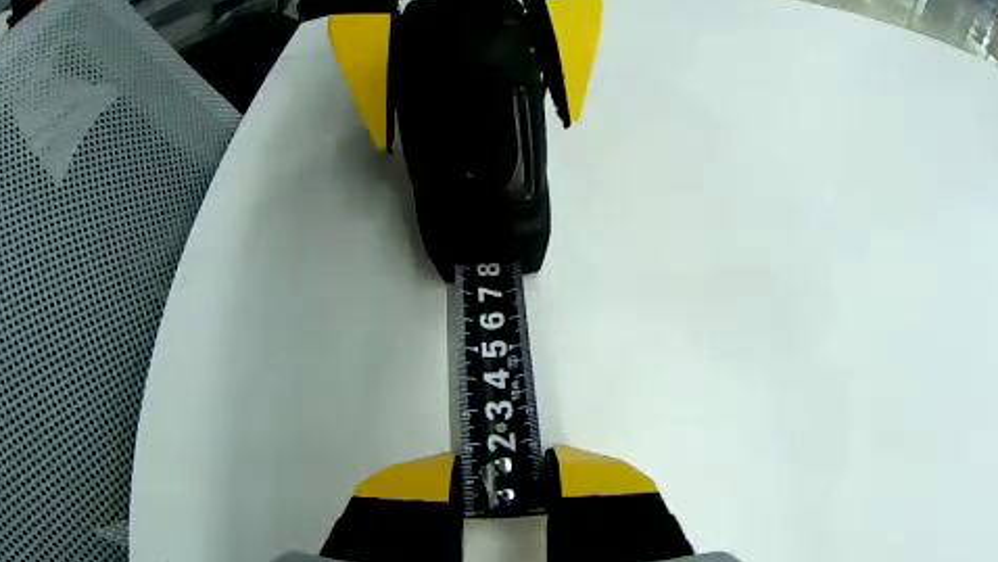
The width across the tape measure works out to 2.4 cm.
